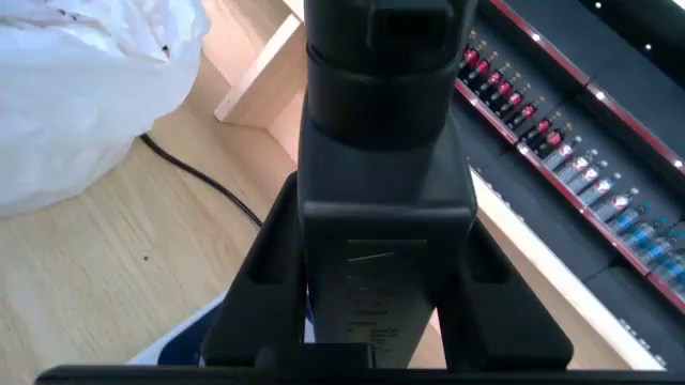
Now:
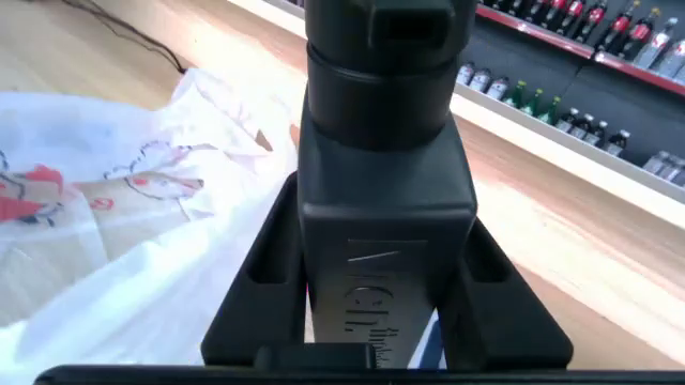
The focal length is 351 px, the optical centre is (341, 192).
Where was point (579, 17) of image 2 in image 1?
[515, 108]
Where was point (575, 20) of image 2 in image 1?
[511, 109]
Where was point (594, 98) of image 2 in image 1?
[507, 180]
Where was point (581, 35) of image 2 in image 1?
[512, 124]
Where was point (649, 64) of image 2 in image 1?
[553, 167]
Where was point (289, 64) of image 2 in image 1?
[239, 13]
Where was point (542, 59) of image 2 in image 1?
[477, 131]
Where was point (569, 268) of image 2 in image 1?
hidden
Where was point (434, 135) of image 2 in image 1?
on the gripper
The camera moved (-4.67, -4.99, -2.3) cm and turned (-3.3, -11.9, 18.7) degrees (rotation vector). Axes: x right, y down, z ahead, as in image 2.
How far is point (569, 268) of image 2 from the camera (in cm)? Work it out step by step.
Match in image 1: hidden, so can't triangulate
Estimated depth ≈ 44.7 cm
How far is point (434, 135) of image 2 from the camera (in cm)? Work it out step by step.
Match in image 1: it moves with the camera, so can't triangulate
Estimated depth ≈ 7.4 cm
